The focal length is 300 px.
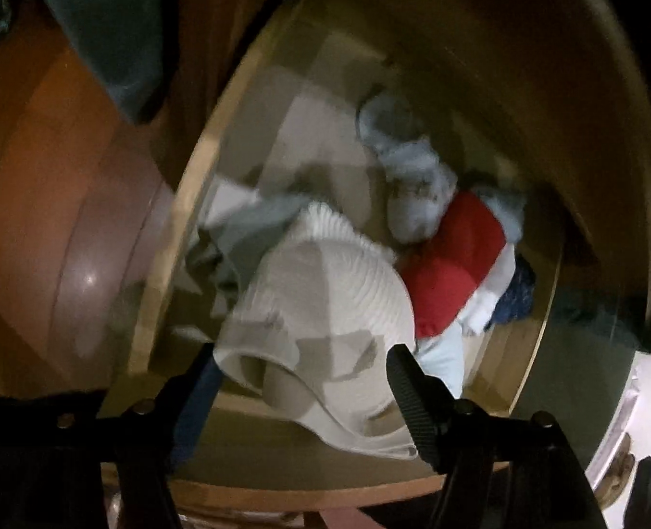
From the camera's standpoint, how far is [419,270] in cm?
20.4

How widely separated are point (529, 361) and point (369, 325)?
0.250 metres

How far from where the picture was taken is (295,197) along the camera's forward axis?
18.0cm

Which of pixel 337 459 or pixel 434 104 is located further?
pixel 434 104

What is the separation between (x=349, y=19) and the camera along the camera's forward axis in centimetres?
17.5

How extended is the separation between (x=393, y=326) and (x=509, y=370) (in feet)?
0.777

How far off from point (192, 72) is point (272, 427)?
21.0 cm

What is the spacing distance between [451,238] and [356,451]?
161 millimetres

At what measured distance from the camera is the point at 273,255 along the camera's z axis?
14.6 cm

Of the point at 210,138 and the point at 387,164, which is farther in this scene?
the point at 387,164

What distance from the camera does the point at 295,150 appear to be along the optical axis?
0.207 m

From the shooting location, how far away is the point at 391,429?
0.135 meters

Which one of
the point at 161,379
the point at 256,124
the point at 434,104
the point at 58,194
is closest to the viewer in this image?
the point at 161,379

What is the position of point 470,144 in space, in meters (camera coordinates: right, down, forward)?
(0.149, -0.120, 0.256)

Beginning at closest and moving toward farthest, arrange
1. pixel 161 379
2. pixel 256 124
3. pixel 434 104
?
1. pixel 161 379
2. pixel 256 124
3. pixel 434 104

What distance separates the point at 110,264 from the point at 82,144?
0.207 m

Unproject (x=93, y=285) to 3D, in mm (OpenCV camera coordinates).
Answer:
(-368, 33, 365)

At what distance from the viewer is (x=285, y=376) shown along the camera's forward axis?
0.397 ft

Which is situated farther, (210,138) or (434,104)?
(434,104)

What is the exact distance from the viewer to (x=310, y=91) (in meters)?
0.203

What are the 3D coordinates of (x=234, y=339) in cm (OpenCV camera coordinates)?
(-3.6, 3.0, 11.3)

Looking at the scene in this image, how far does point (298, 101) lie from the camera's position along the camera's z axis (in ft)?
0.660

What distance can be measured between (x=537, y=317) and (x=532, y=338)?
25mm
